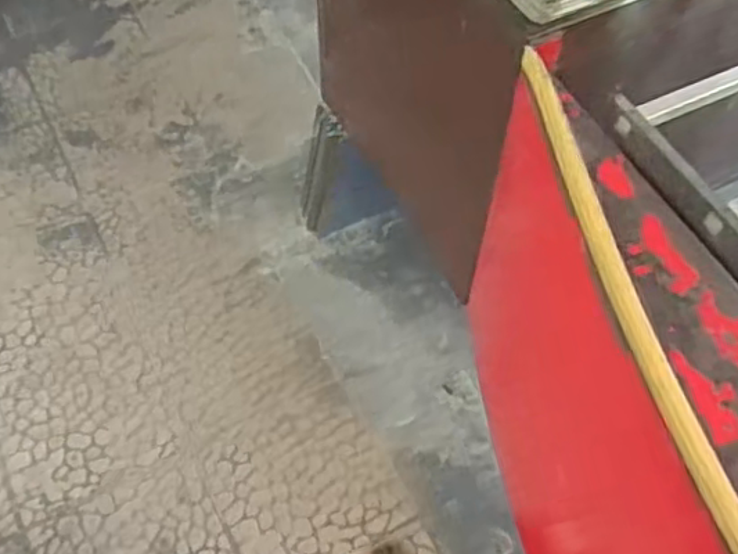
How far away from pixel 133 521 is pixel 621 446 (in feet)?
3.058

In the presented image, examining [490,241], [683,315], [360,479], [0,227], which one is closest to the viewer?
[683,315]

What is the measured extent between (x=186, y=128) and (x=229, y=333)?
59.4 centimetres

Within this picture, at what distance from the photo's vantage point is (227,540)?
1.383 meters

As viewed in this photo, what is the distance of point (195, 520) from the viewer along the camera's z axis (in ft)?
4.612

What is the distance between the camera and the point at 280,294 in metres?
1.648

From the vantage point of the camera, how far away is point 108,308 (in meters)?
1.635

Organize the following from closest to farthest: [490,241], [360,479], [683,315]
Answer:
[683,315] < [490,241] < [360,479]

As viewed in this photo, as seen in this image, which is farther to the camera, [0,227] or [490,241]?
[0,227]

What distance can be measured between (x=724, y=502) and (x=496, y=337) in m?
0.474

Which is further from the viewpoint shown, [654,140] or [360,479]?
[360,479]

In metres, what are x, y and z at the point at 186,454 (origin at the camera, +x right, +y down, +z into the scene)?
(-0.330, 0.324, 1.469)

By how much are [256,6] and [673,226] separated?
73.06 inches

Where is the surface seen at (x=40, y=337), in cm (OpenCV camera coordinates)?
(-64.6, 11.8, 160.1)

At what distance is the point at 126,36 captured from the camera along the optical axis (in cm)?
209.8

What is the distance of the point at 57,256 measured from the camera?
1702mm

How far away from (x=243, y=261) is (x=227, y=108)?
0.499 meters

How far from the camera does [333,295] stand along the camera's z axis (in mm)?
1638

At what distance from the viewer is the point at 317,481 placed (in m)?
1.438

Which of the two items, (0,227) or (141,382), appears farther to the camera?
(0,227)

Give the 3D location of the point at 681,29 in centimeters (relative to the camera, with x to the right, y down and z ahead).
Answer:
(32.4, -25.5, 79.9)

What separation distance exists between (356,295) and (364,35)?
28.49 inches

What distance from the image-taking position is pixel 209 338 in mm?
1603
